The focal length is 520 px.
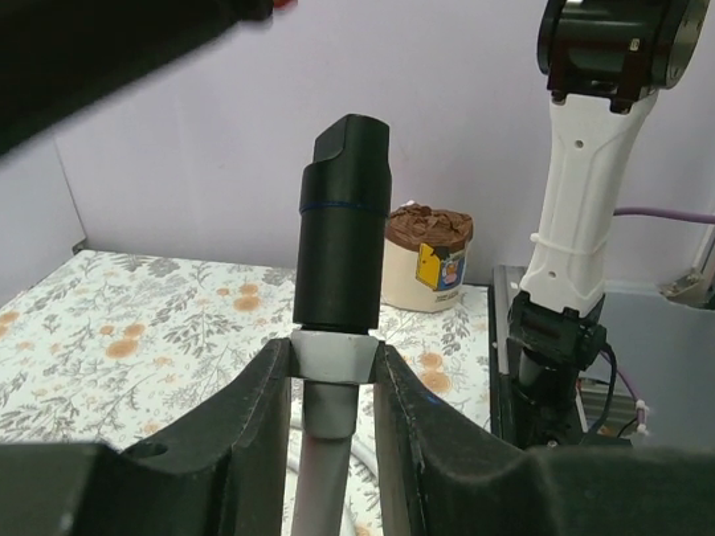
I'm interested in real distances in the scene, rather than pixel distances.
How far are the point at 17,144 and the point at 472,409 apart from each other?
21.08 inches

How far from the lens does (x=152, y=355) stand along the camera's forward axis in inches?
25.72

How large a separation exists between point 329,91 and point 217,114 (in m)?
0.179

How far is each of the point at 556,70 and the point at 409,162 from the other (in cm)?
38.9

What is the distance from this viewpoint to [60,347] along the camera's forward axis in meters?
0.668

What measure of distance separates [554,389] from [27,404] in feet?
1.932

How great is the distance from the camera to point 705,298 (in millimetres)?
753

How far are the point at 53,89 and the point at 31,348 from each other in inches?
26.82

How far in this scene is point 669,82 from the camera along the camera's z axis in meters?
0.369

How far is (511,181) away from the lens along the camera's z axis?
0.767 meters

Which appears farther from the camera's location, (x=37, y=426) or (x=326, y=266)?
(x=37, y=426)

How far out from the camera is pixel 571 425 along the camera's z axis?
540 millimetres

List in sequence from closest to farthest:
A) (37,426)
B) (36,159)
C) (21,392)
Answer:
1. (37,426)
2. (21,392)
3. (36,159)

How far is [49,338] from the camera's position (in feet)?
2.250

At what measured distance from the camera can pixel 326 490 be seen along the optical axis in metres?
0.133

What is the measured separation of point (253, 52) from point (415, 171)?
28.6 centimetres

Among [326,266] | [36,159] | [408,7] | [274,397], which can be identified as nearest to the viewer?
[274,397]

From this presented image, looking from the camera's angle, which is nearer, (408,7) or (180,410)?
(180,410)

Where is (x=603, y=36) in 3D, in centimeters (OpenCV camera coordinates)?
(16.8, -15.9, 36.6)

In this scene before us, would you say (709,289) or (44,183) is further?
(44,183)

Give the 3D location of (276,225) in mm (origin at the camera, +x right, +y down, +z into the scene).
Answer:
(-136, -70, 865)

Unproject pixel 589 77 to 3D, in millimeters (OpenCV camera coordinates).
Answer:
(168, -137, 385)

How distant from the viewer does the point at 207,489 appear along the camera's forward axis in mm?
44
